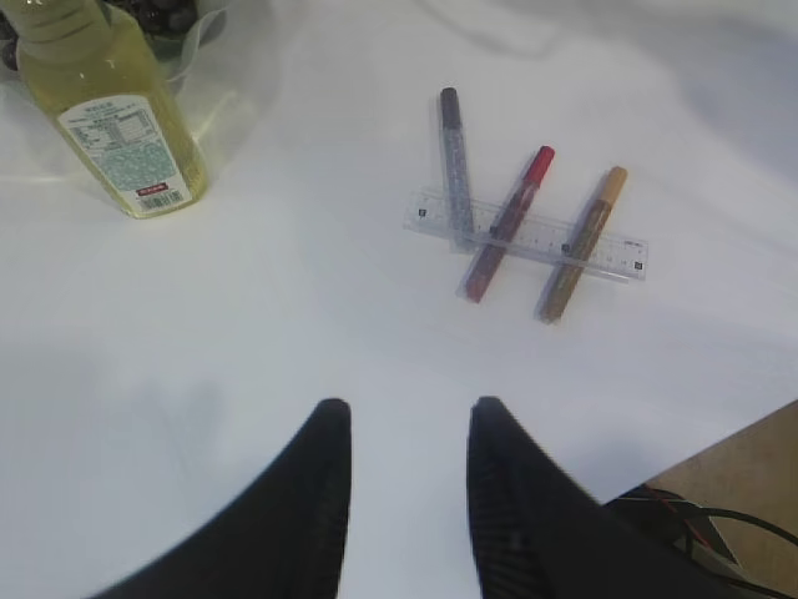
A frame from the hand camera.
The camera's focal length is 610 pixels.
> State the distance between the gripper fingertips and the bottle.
Approximately 26.3 centimetres
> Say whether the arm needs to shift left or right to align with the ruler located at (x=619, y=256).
Right
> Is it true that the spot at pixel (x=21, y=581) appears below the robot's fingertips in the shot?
Yes
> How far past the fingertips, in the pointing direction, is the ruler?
Approximately 30.1 centimetres
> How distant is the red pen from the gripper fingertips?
Approximately 31.8 centimetres
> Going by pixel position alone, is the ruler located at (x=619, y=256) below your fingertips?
No
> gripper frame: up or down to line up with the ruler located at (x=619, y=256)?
Down
